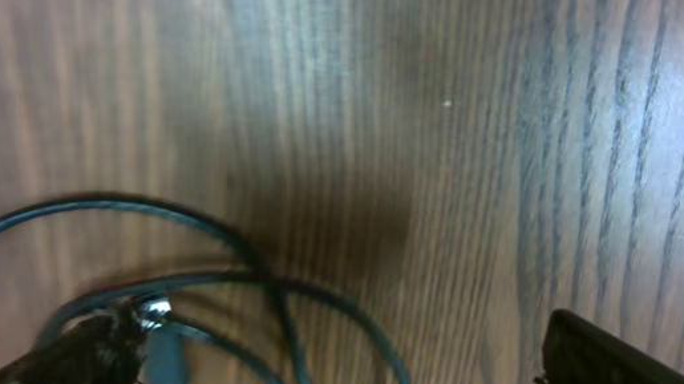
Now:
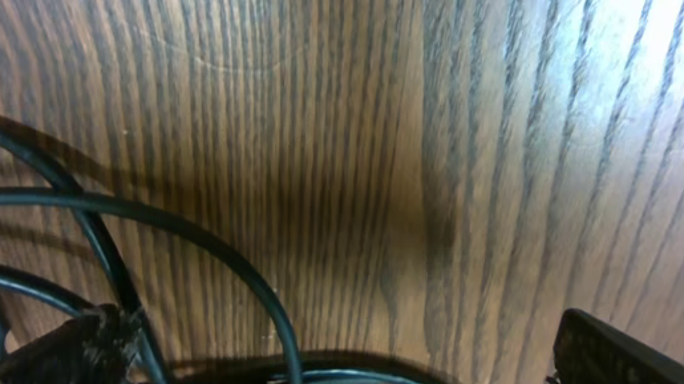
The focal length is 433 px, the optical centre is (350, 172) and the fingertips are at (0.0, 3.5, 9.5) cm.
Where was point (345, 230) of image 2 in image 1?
[454, 313]
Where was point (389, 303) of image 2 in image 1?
[486, 380]
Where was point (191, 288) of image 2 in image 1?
[328, 355]
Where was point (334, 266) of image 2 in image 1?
[443, 343]
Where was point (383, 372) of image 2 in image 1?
out of view
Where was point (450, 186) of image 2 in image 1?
[539, 282]
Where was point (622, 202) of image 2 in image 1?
out of view
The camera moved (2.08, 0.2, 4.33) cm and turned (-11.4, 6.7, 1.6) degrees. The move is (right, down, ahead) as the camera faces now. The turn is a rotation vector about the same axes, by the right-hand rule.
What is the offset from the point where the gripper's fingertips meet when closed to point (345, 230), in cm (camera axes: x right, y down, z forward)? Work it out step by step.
Same point in image 1: (454, 313)
Lens distortion: small
Corrected for the turn = (454, 313) rotated by (11.4, -6.7, -1.6) degrees = (401, 218)
Disparity in x = 401 − 345 = 56 px
Pixels from centre = 401 − 350 = 51 px
Depth = (focal length × move right − pixels from centre × move ahead) / disparity = (433 × 2.08 − 51 × 4.33) / 56 = (900.64 − 220.83) / 56 = 679.81 / 56 = 12.1 cm
Right of the camera = (x − centre x) × depth / focal length = (345 − 350) × 12.1 / 433 = -0.1 cm
Down from the camera = (y − centre y) × depth / focal length = (230 − 172) × 12.1 / 433 = 1.6 cm
Offset = (right, down, depth) − fingertips = (-0.1, 1.6, 12.1) − (0.0, 3.5, 9.5) = (-0.1, -1.9, 2.6) cm
Between the fingers? no
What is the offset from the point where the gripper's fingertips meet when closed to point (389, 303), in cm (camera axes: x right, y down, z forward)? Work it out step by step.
Same point in image 1: (486, 380)
Lens distortion: small
Corrected for the turn = (486, 380) rotated by (11.4, -6.7, -1.6) degrees = (429, 275)
Disparity in x = 429 − 389 = 40 px
Pixels from centre = 429 − 350 = 79 px
Depth = (focal length × move right − pixels from centre × move ahead) / disparity = (433 × 2.08 − 79 × 4.33) / 40 = (900.64 − 342.07) / 40 = 558.57 / 40 = 14.0 cm
Right of the camera = (x − centre x) × depth / focal length = (389 − 350) × 14.0 / 433 = 1.3 cm
Down from the camera = (y − centre y) × depth / focal length = (303 − 172) × 14.0 / 433 = 4.2 cm
Offset = (right, down, depth) − fingertips = (1.3, 4.2, 14.0) − (0.0, 3.5, 9.5) = (1.3, 0.7, 4.5) cm
Between the fingers? no
